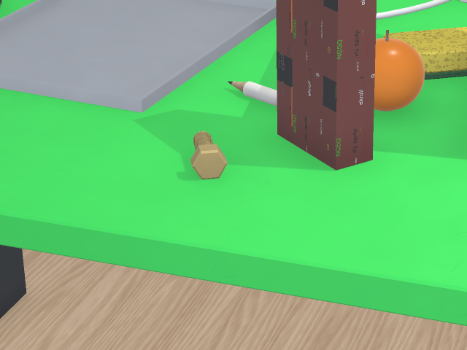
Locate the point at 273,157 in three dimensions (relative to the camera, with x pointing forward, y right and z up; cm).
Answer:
(110.7, 3.3, 1.5)

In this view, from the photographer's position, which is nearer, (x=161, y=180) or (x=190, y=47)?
(x=161, y=180)

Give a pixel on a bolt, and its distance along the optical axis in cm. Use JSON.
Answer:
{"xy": [207, 157], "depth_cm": 106.1}

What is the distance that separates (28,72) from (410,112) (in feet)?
1.224

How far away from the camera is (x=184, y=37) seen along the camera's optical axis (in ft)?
4.509

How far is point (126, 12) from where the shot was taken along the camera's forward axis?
1.452 meters

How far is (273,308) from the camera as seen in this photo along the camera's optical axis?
85.22 inches

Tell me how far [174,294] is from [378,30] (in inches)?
36.50

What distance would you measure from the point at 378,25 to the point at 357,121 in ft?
1.169

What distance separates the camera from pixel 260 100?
1215 millimetres

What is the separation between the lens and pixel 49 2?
1.484m

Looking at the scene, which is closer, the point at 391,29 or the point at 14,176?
the point at 14,176

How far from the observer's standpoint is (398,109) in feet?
3.918

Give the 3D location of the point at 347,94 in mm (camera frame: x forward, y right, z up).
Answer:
(1057, 91, 64)

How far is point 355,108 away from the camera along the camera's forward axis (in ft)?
3.500

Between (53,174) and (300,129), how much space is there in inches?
8.18

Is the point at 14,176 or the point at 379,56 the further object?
the point at 379,56

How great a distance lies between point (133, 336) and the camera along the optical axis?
6.875 ft
